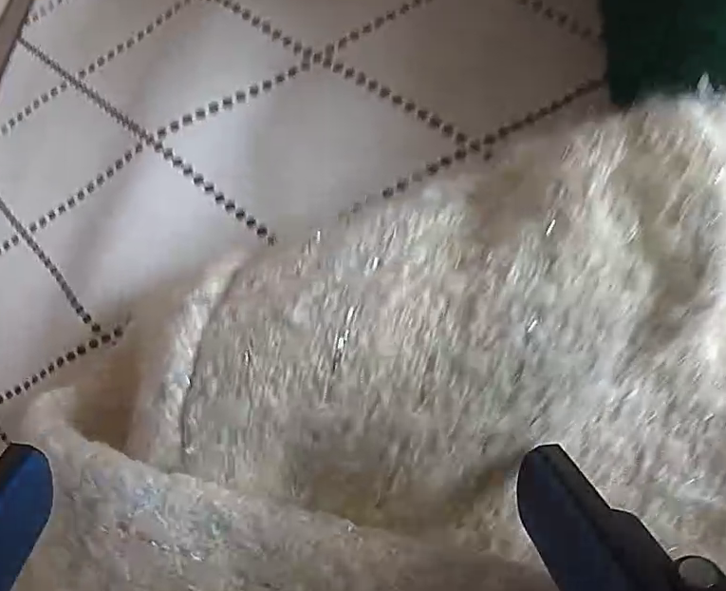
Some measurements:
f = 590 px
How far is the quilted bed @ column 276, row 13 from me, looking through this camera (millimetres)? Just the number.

207

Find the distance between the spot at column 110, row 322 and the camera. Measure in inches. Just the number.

8

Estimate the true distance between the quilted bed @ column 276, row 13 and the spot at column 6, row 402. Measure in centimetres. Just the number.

19

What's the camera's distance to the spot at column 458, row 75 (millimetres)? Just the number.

185

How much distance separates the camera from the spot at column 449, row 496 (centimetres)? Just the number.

12

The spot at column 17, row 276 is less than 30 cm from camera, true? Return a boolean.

true

